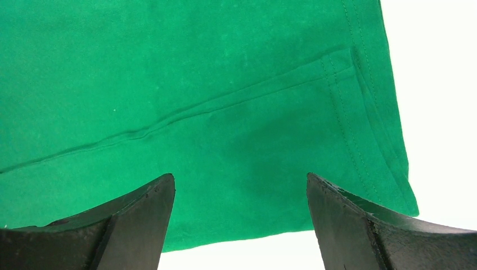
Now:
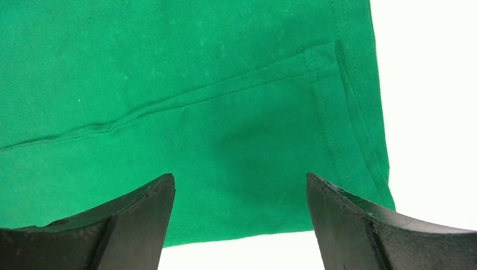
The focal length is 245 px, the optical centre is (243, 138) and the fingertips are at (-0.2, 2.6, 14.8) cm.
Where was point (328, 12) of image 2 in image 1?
[343, 21]
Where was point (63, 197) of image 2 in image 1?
[97, 202]
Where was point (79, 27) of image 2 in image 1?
[116, 44]
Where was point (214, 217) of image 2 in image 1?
[239, 217]
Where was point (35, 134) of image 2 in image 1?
[74, 143]
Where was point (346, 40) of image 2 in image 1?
[360, 45]
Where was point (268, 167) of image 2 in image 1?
[291, 167]
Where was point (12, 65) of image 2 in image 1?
[55, 79]
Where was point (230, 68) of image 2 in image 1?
[253, 76]
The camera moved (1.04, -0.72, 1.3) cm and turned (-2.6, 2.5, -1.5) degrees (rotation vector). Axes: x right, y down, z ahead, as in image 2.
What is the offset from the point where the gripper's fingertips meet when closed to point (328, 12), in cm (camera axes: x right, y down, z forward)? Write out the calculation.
Match in image 1: (343, 21)
Lens distortion: small
Corrected for the turn = (343, 21) rotated by (2.6, -2.5, 1.5) degrees = (336, 12)
Shift in x = 336 - 328 = 8 px, too small to triangulate
Depth by eye: about 15.5 cm
Right of the camera: about 5.5 cm
Down from the camera: about -8.1 cm
Offset = (right, down, depth) - fingertips = (5.5, -8.1, 15.5) - (-0.2, 2.6, 14.8) = (5.7, -10.7, 0.7) cm
Would the fingertips close on that exact spot? no
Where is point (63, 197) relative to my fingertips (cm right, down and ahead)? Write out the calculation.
Match in image 1: (97, 202)
Lens distortion: small, but the point shifts too little to triangulate reliably
Depth by eye: about 22.2 cm
Right of the camera: about -16.5 cm
Down from the camera: about 5.4 cm
Offset = (right, down, depth) - fingertips = (-16.5, 5.4, 22.2) - (-0.2, 2.6, 14.8) = (-16.3, 2.8, 7.4) cm
Would the fingertips close on that exact spot? no
